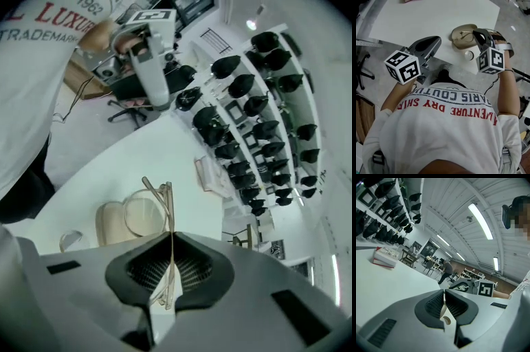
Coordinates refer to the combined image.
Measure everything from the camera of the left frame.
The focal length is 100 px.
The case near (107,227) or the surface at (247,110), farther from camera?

The surface at (247,110), by depth.

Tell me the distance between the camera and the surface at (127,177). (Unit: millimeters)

Roughly 260 millimeters.

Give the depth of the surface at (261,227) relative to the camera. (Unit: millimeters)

The surface at (261,227) sits about 3306 millimeters away.

